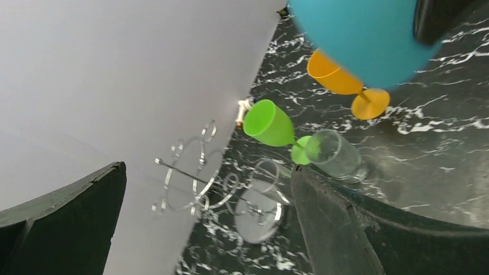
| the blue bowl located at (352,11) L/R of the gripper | right |
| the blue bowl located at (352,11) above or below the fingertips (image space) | above |
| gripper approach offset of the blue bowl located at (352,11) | 3 inches |
